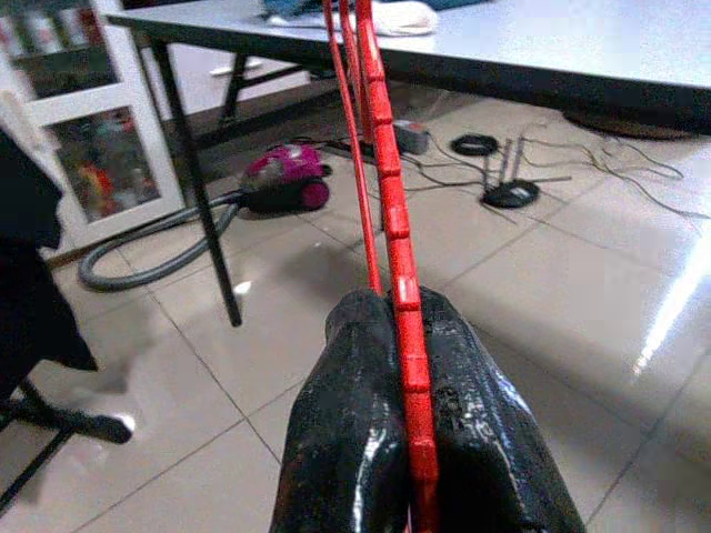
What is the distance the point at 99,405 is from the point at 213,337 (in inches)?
11.08

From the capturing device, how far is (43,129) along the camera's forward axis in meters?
1.23

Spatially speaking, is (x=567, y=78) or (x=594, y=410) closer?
(x=567, y=78)

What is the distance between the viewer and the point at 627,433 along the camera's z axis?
847 millimetres

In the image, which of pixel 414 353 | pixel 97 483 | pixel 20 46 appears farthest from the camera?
pixel 20 46

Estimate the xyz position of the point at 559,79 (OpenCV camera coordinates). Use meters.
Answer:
(0.145, -0.129, 0.318)

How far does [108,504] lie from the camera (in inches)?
31.55

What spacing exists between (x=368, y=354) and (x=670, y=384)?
1.09 m

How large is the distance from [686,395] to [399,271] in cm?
108.7

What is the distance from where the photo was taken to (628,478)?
2.597 ft

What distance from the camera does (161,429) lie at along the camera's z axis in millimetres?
912

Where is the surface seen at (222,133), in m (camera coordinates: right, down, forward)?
(-0.275, -0.262, 0.925)

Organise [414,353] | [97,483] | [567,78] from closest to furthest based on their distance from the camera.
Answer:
1. [414,353]
2. [567,78]
3. [97,483]

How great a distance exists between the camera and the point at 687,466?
0.80m

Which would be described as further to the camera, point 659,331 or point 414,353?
point 659,331

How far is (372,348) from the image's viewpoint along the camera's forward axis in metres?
0.07

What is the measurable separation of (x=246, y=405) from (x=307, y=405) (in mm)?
954

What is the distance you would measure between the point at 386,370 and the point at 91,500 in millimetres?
983

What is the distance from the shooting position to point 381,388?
6.2 cm

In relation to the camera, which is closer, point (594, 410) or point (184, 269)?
point (594, 410)

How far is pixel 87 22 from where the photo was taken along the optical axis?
3.897ft

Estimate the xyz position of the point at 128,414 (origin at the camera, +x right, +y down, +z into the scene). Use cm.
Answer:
(-48.5, 32.9, 95.0)
